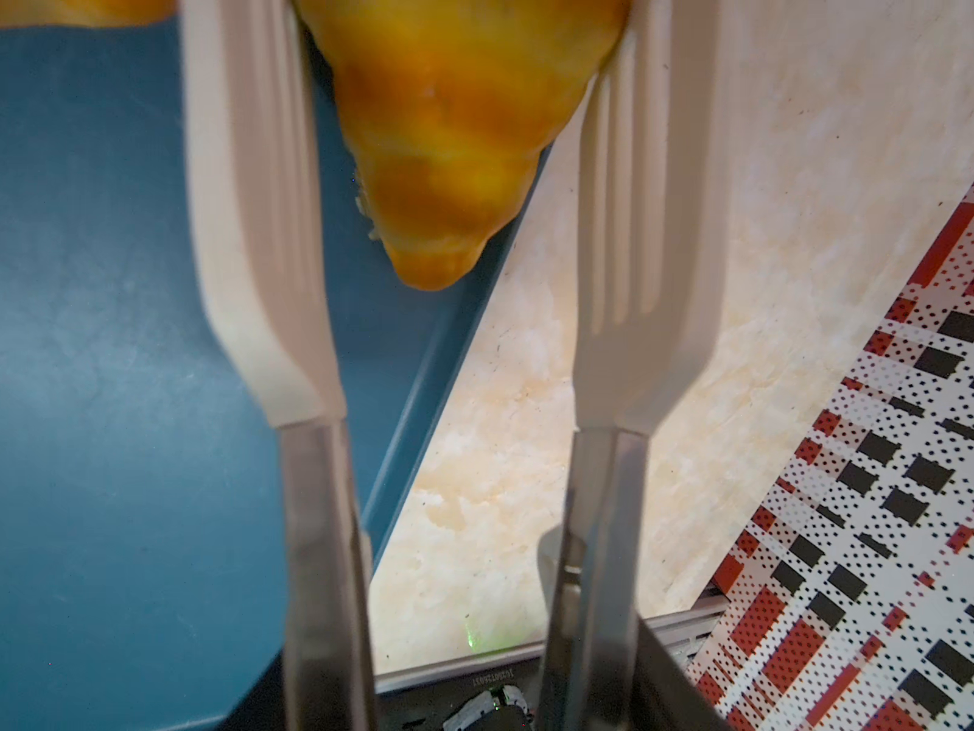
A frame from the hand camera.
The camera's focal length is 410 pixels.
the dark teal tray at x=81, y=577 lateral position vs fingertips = left 12.4 centimeters
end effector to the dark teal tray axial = 2.9 centimeters
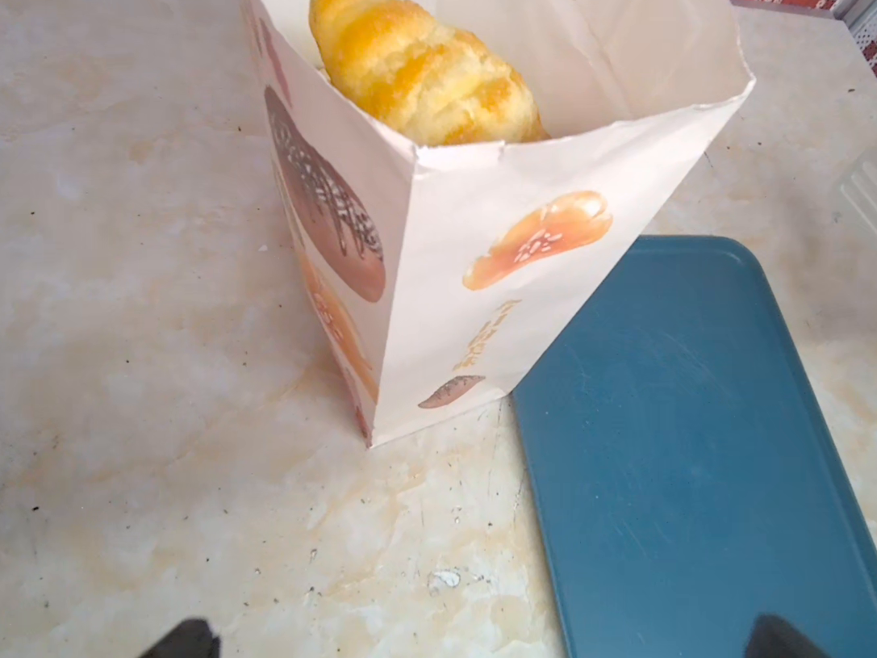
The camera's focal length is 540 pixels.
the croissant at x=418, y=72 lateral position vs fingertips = left 2.0 centimeters
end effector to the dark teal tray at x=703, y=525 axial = 23.5 centimeters
